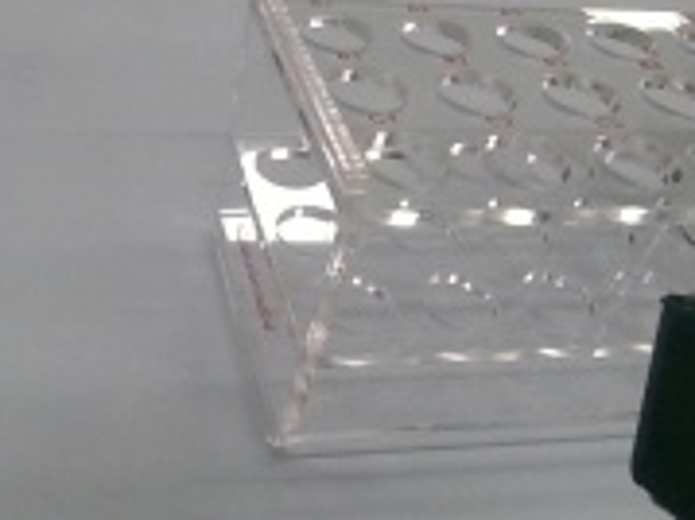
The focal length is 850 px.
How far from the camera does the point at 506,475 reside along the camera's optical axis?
203 millimetres

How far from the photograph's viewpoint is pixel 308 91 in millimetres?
169

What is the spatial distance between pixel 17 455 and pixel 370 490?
0.258 feet

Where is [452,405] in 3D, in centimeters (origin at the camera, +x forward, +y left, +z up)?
(21.5, -2.5, -3.6)

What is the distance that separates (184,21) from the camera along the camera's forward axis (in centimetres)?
33.4

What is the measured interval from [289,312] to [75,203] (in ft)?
0.312

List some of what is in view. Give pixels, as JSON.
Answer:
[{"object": "empty clear plastic rack", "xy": [595, 184]}]

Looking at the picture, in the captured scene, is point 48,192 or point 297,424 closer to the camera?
point 297,424

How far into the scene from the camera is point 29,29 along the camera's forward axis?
30.7cm

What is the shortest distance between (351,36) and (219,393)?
0.087 meters

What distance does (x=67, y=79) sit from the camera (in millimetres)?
286

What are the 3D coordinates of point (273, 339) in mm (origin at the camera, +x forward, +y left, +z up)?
(215, 19, -20)

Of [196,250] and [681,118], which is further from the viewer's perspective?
[196,250]

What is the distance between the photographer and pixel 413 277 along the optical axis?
196 millimetres

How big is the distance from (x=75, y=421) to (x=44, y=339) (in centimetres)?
2.6

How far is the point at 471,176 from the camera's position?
16.5cm

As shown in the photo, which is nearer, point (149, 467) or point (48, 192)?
point (149, 467)

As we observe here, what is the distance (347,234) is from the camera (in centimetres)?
15.1
